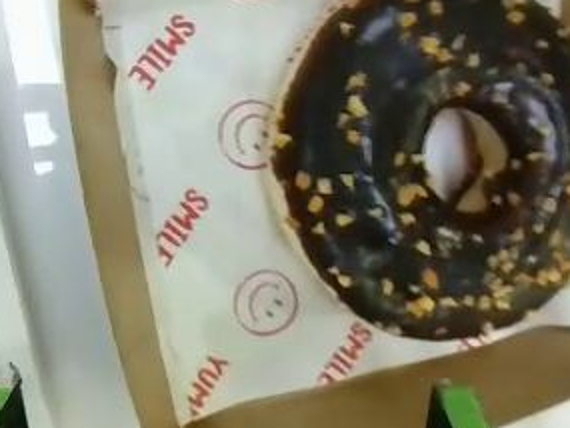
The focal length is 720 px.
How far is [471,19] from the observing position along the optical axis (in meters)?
0.166

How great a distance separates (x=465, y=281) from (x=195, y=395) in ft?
0.259

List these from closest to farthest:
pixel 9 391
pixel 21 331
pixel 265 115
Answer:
pixel 9 391 < pixel 21 331 < pixel 265 115

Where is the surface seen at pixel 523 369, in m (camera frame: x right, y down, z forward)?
(0.071, 0.046, 0.204)

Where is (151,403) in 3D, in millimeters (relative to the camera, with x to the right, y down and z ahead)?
(-34, 48, 178)

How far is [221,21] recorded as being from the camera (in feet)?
0.588

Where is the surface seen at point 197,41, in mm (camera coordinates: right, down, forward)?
(-22, -44, 179)

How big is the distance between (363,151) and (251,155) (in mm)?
37

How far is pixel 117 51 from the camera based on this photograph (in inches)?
6.84

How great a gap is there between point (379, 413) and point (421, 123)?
3.20 inches

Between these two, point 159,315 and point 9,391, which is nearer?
point 9,391

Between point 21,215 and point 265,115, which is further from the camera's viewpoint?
point 265,115

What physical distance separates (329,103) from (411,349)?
8.5 cm

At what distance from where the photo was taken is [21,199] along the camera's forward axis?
0.167m

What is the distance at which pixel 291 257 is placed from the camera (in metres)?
0.195

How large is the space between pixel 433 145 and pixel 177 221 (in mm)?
73

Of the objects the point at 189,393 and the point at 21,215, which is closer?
the point at 21,215

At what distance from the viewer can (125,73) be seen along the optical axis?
0.574 feet

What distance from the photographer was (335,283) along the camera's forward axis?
0.171m

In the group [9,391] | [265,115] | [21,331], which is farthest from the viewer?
[265,115]

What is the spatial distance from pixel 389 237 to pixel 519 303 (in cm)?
4.0

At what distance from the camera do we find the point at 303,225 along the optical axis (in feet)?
0.545

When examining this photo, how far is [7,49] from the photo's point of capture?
0.527ft
